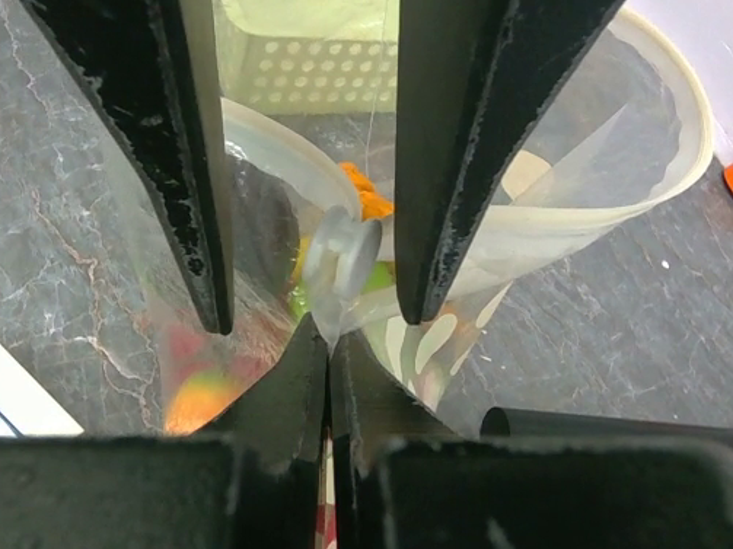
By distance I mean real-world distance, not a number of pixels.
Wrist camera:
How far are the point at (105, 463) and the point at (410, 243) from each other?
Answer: Approx. 0.077 m
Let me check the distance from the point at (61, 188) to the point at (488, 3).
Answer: Approx. 0.360 m
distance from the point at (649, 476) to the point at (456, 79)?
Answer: Approx. 0.054 m
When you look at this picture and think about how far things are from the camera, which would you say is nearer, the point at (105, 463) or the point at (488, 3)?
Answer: The point at (105, 463)
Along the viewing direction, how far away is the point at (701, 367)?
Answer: Approx. 0.482 m
